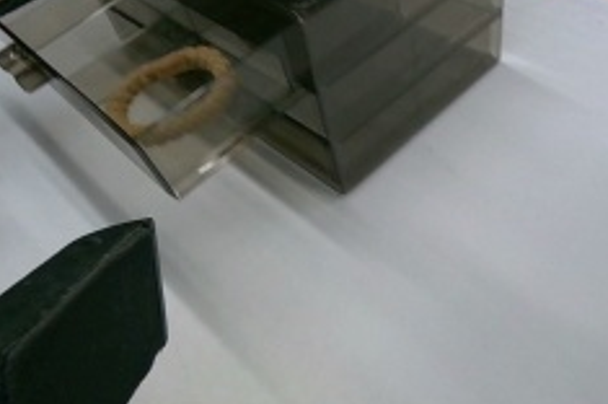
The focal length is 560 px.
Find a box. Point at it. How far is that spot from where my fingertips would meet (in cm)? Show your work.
Where the fingertips would meet: at (421, 231), depth: about 11.2 cm
Box: at (347, 32), depth: about 22.7 cm
Ahead = object depth - fingertip depth = 22.7 - 11.2 = 11.5 cm
Right of the fingertips: about -2.0 cm
Down from the fingertips: about -7.4 cm
Straight-line distance = sqrt(ahead^2 + right^2 + down^2) = sqrt(11.5^2 + (-2.0)^2 + (-7.4)^2) = 13.8 cm
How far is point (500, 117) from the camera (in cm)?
31.3
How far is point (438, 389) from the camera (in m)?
0.220
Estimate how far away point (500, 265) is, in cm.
25.3
